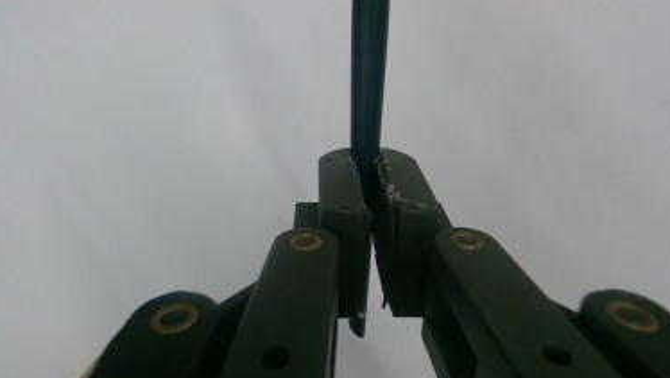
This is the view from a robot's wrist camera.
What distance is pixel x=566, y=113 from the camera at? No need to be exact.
~183 millimeters
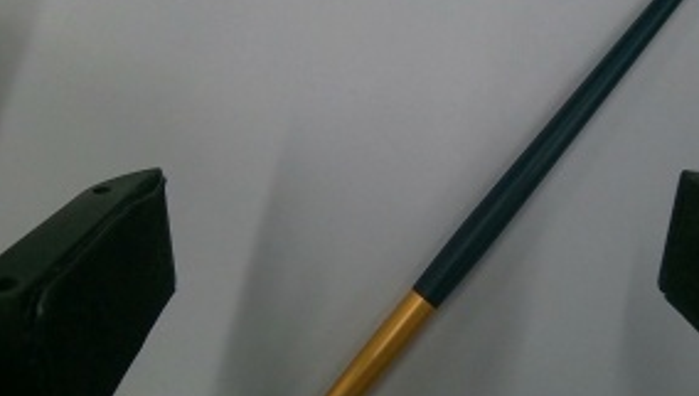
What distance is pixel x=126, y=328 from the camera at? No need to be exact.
~78 millimeters
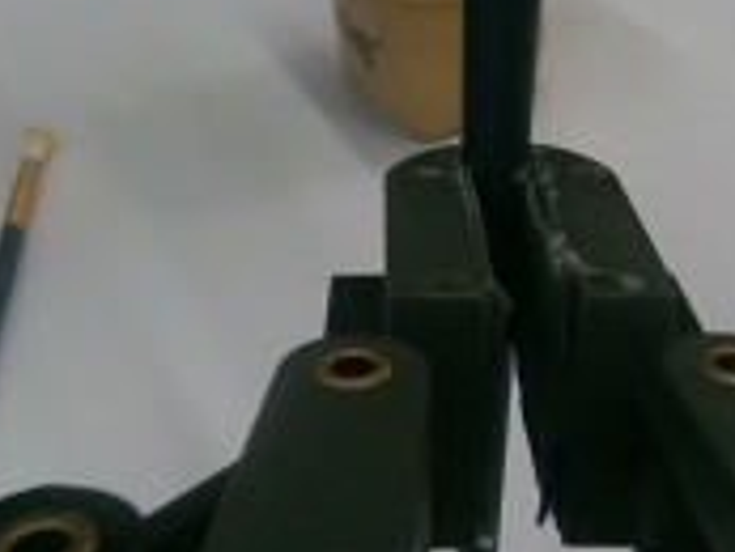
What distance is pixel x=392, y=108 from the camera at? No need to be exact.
~331 millimeters
